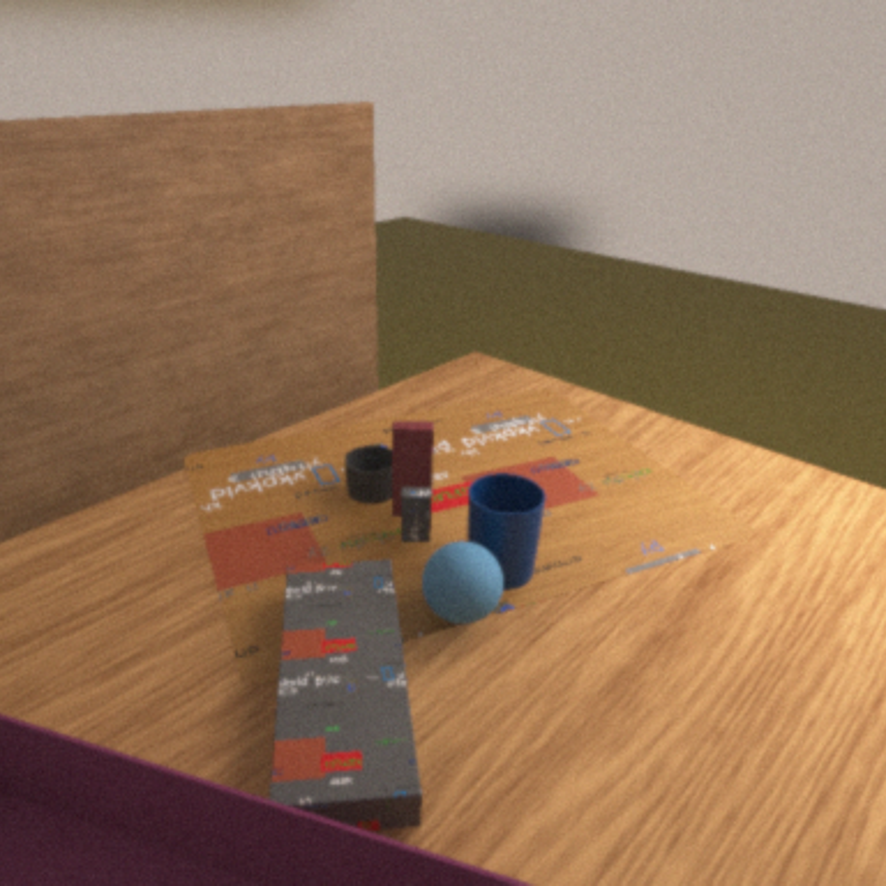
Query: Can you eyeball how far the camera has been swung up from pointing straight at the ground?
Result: 61°
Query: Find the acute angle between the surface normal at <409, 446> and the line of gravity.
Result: 90°
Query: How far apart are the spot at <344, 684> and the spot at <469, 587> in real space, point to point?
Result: 0.126 metres
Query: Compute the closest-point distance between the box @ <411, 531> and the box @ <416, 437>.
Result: 0.024 metres
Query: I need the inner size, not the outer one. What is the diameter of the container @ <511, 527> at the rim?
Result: 0.064 metres
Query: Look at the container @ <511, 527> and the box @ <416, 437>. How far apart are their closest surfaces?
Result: 0.068 metres
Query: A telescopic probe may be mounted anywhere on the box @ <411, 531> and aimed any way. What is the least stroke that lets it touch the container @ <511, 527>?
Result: 0.043 metres
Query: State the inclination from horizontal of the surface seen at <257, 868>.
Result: 90°
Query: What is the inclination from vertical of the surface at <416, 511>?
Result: 0°
